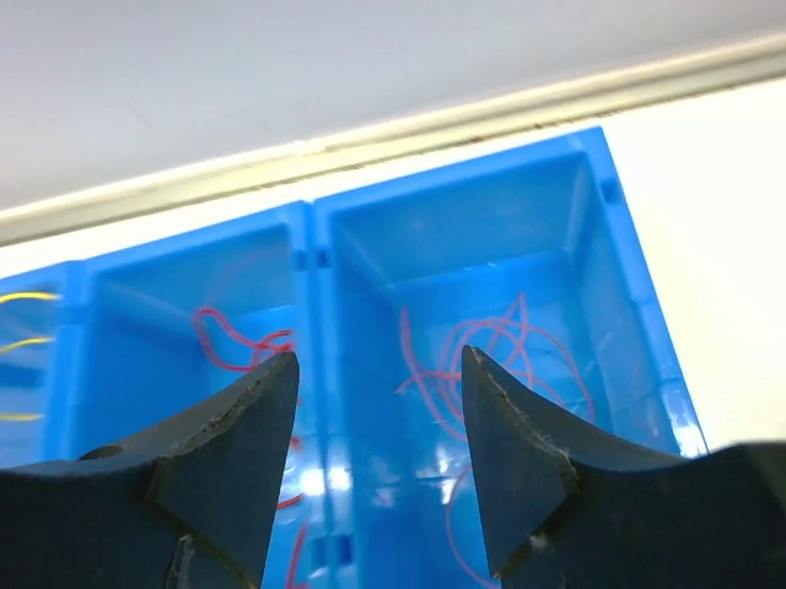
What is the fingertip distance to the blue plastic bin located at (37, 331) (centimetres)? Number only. 33.8
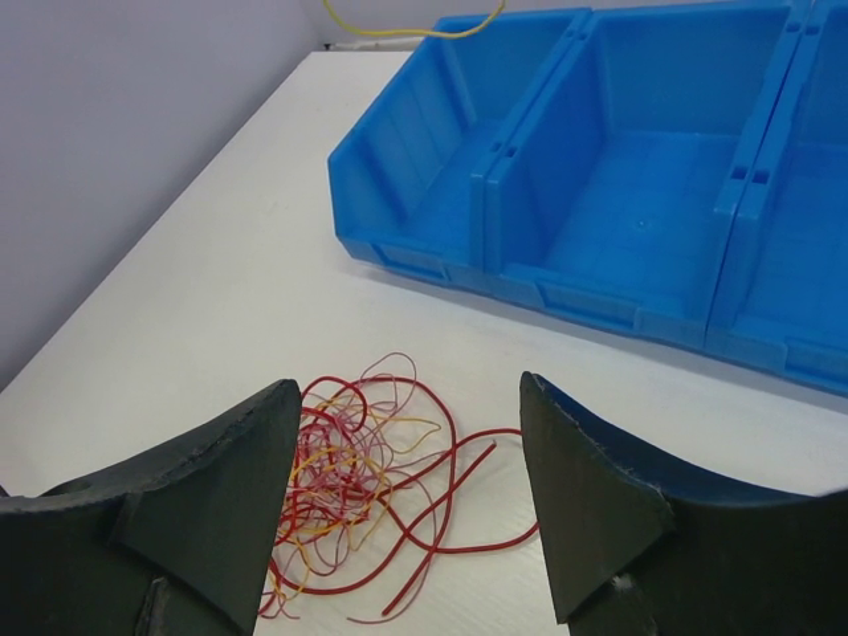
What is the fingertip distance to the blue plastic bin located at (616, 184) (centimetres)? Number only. 37.9
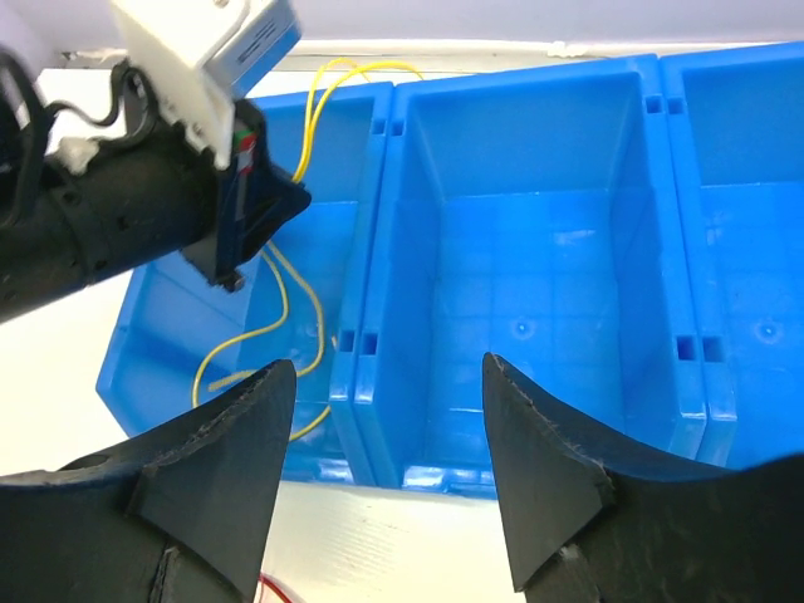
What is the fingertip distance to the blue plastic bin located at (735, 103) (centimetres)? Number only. 28.1
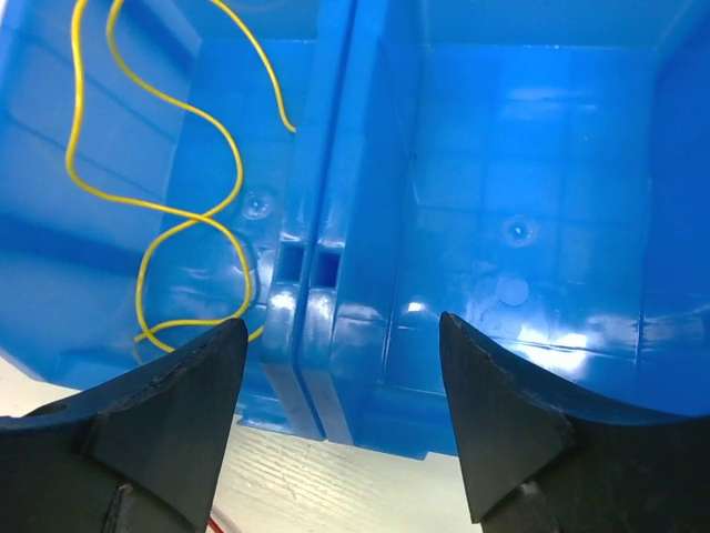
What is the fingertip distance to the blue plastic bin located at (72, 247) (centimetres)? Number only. 15.4
